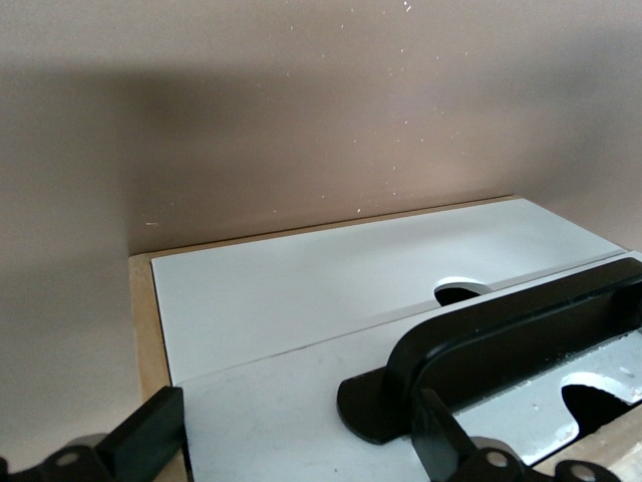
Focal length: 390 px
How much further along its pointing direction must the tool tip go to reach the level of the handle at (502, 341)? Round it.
About 2 centimeters.
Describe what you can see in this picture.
A gripper's black fingers are in front of white panels with a wooden edge, a black handle and rounded cutouts, next to a plain brownish surface dotted with small pale specks.
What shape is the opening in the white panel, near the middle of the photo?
Rounded, like an oval
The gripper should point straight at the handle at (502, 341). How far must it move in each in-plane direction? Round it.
Right by 9 centimeters; up by 1 centimeter.
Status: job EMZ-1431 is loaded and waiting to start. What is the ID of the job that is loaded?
EMZ-1431
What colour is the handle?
The handle is black.
